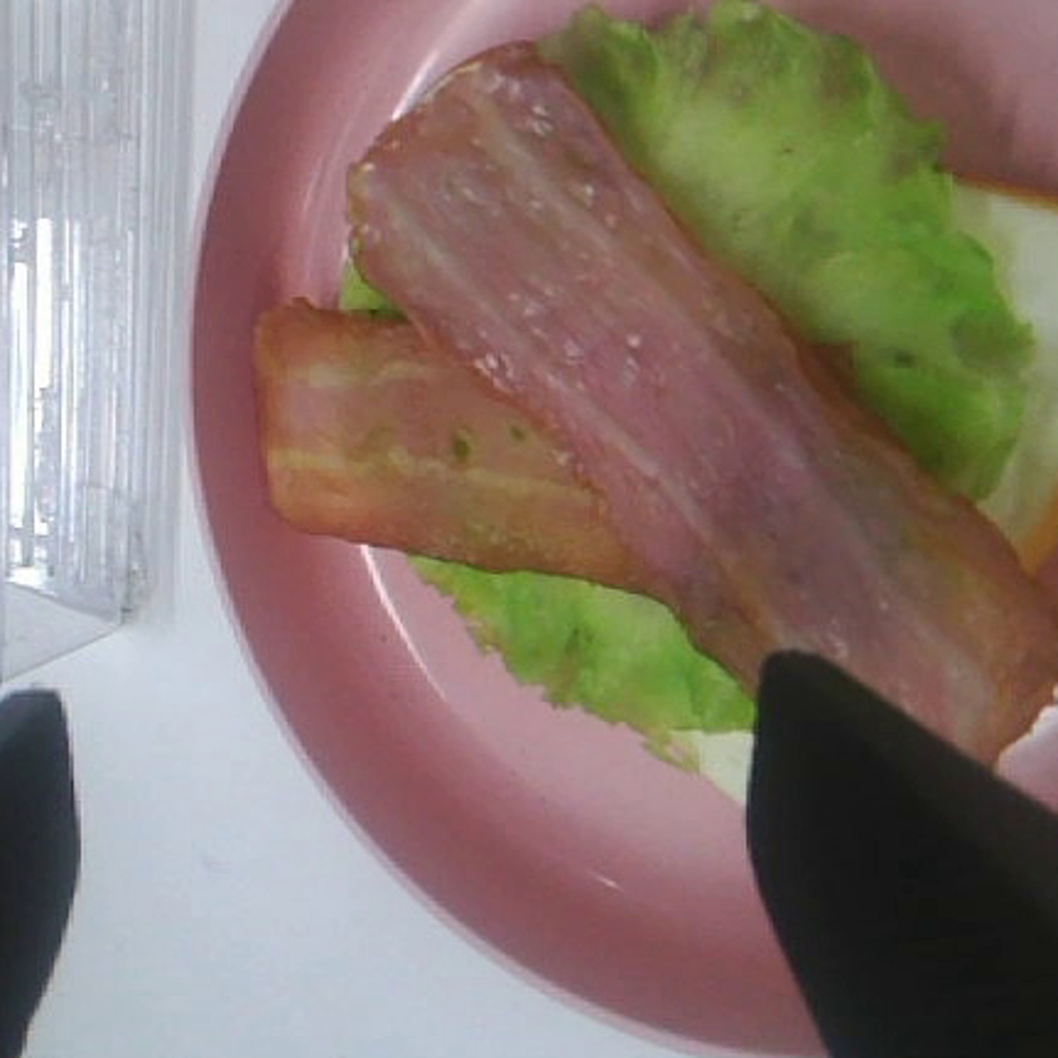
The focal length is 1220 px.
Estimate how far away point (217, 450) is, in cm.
25.6
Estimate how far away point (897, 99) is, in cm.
17.2
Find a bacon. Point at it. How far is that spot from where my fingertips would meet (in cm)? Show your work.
Where the fingertips would meet: at (389, 759), depth ≈ 12.0 cm
Bacon: at (776, 521), depth ≈ 17.7 cm
Ahead = object depth - fingertip depth = 17.7 - 12.0 = 5.7 cm
Right of the fingertips ≈ 5.6 cm
Down from the fingertips ≈ -2.0 cm
Straight-line distance = √(ahead² + right² + down²) = √(5.7² + 5.6² + (-2.0)²) = 8.2 cm
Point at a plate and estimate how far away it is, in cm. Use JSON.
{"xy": [1017, 13], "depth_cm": 17.6}
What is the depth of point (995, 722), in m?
0.161
